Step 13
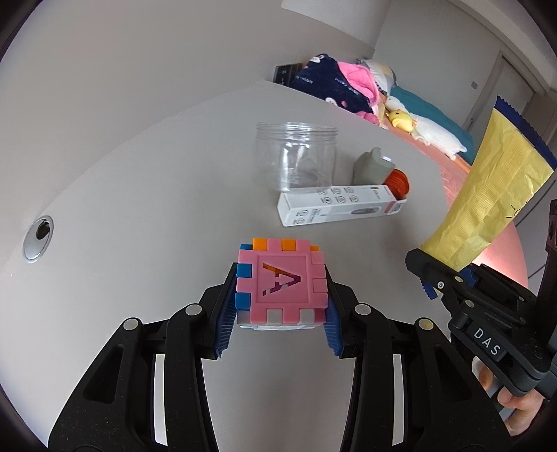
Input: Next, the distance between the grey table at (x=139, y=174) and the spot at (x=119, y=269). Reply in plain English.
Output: Best guess: 0.123 m.
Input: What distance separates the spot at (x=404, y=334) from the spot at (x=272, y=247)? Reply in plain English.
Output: About 0.069 m apart.
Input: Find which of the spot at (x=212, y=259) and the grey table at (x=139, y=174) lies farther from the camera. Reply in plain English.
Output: The grey table at (x=139, y=174) is further.
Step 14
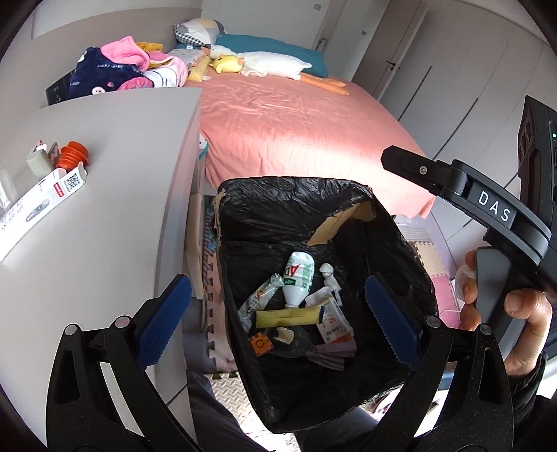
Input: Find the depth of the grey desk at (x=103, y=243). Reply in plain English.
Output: Approximately 0.145 m.
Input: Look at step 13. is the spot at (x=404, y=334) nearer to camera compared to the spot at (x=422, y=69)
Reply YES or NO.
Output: YES
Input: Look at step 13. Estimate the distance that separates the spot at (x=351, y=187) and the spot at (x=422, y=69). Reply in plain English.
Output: It comes to 3.037 m.
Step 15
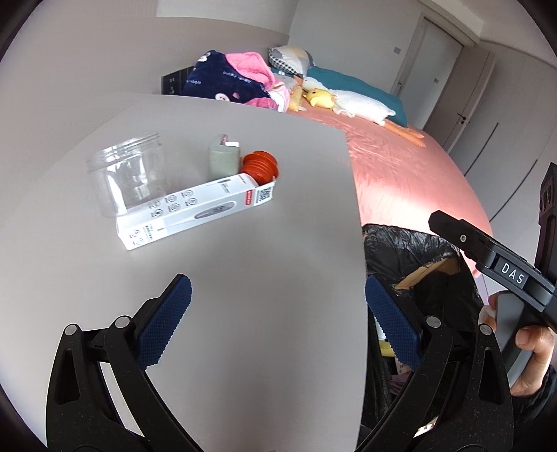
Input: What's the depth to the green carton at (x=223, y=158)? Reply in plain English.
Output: Maybe 0.197 m.
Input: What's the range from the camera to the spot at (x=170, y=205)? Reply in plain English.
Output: Estimated at 0.176 m.
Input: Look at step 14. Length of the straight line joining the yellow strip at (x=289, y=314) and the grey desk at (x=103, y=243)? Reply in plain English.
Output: 0.361 m
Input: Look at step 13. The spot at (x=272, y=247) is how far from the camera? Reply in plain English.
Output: That's 0.096 m.
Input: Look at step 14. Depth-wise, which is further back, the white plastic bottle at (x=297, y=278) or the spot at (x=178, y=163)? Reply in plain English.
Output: Looks like the white plastic bottle at (x=297, y=278).
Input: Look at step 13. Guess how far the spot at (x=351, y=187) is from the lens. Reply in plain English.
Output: Roughly 0.223 m.
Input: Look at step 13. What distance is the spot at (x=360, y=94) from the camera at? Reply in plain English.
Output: Around 0.532 m.
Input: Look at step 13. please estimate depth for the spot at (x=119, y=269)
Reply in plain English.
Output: I'd say 0.146 m.
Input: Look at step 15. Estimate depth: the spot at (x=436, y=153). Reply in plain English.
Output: Approximately 1.458 m.
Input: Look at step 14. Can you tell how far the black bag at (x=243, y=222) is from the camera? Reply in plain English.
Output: Looks like 0.395 m.
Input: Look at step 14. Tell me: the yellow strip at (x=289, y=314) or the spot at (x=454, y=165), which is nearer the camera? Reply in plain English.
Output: The spot at (x=454, y=165), it seems.
